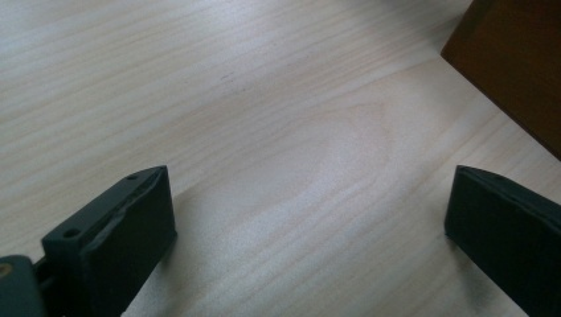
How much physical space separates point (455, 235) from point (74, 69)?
0.167 meters

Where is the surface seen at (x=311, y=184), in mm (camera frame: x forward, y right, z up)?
(105, 11, -9)

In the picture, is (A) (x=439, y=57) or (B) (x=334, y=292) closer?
(B) (x=334, y=292)

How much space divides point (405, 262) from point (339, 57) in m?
0.091

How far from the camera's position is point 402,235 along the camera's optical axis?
0.097m

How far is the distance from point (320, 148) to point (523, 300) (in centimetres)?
7.1

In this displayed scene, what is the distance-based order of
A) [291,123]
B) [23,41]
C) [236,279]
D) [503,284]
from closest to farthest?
[503,284] → [236,279] → [291,123] → [23,41]

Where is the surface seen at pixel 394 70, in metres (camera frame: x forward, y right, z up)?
(0.130, 0.052, 0.040)

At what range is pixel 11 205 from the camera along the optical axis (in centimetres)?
10.2

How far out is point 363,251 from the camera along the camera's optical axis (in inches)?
3.73

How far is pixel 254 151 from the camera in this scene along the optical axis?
111 millimetres

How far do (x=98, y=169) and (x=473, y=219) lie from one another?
126 millimetres

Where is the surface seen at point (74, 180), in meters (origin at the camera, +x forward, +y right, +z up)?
(0.106, -0.077, -0.008)

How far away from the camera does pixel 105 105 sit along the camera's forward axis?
0.121m

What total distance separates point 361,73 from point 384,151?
0.040 meters

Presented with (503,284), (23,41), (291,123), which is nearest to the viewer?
(503,284)

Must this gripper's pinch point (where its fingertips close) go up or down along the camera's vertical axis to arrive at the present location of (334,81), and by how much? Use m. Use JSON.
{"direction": "up", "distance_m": 0.042}

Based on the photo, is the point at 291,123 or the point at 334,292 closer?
the point at 334,292

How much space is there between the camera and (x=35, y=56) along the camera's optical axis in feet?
0.438

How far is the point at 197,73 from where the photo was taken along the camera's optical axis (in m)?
0.129

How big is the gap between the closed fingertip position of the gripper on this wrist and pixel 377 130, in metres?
0.035

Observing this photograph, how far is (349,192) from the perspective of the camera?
0.341 feet

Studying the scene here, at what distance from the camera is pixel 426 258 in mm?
94

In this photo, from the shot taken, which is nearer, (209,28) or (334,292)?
(334,292)

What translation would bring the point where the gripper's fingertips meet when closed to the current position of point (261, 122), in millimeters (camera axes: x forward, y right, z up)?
(4, -17, 22)

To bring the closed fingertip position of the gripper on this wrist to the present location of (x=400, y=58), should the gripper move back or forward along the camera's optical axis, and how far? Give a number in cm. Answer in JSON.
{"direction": "forward", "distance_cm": 1.9}

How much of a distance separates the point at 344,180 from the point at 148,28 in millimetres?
121
